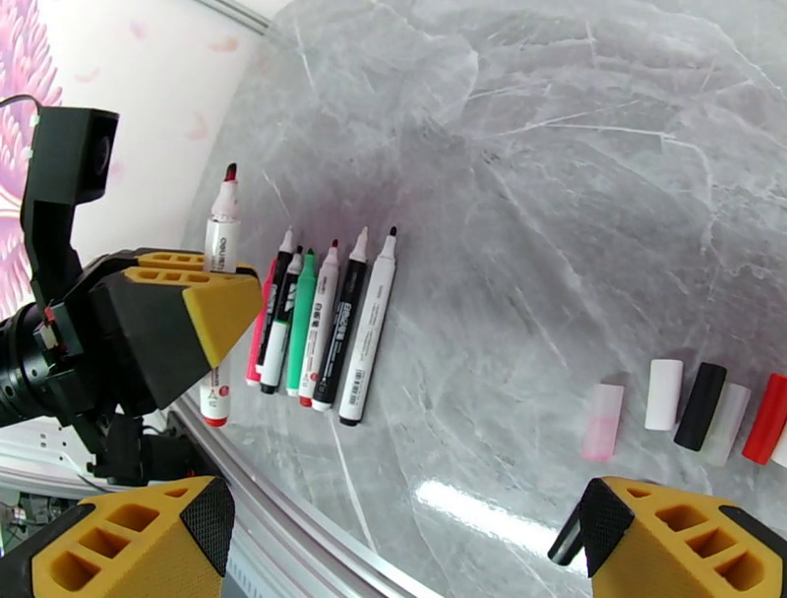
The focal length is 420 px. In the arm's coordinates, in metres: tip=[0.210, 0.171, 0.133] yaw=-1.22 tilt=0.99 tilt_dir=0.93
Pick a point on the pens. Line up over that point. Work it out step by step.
Pens: pixel (325, 320)
Spot straight below the gripper: (575, 457)
Error right in the picture ~ -0.178 m
Error up in the picture ~ 0.099 m
Picture right, in the arm's axes = (cos(yaw), sin(yaw)) = (cos(-1.22), sin(-1.22)) = (0.344, -0.939)
Picture up, in the arm's axes = (-sin(yaw), cos(yaw)) = (0.939, 0.344)
Move = error right * picture right + error up * picture up = -0.178 * (0.344, -0.939) + 0.099 * (0.939, 0.344) = (0.032, 0.201) m
Goal = tip + move = (0.210, 0.171) + (0.032, 0.201) = (0.242, 0.372) m
Distance to move = sqrt(0.032**2 + 0.201**2) = 0.204 m
Lined up before moving (within 0.02 m)? 0.204 >= 0.02, so no
